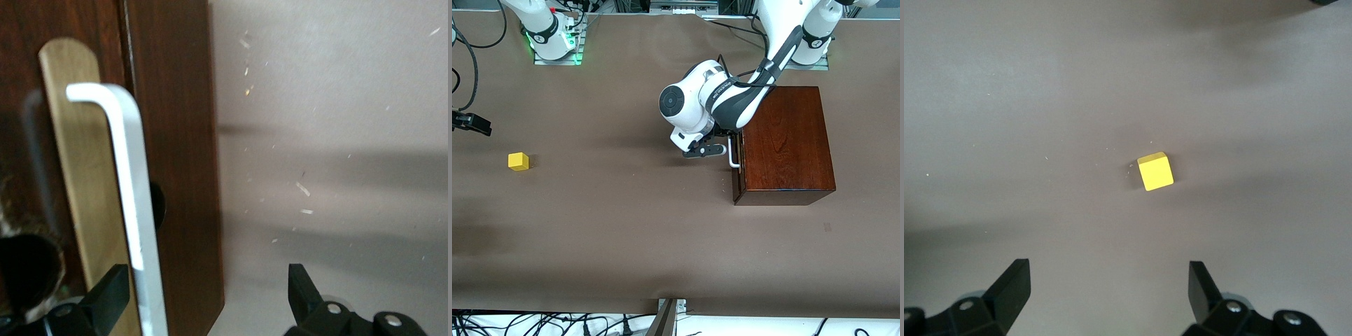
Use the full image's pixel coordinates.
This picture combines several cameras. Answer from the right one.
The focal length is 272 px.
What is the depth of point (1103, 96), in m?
0.465
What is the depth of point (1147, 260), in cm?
54.9
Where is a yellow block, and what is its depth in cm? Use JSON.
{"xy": [1154, 171], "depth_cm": 45.1}
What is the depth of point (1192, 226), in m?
0.532
